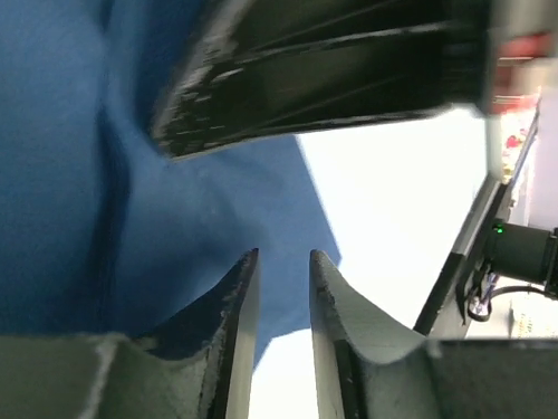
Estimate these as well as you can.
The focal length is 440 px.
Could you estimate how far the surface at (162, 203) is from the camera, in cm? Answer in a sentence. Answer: The surface at (162, 203) is at a depth of 13.3 centimetres.
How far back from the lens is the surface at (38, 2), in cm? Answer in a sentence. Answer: In camera coordinates, the surface at (38, 2) has a depth of 9.6 centimetres.
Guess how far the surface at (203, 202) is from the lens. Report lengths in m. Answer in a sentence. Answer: The estimated depth of the surface at (203, 202) from the camera is 0.146 metres.
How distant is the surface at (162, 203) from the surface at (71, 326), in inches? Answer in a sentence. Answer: The distance separating the surface at (71, 326) and the surface at (162, 203) is roughly 1.6 inches.
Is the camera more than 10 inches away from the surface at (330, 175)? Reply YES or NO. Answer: NO.
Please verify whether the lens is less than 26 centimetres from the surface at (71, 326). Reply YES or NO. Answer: YES.
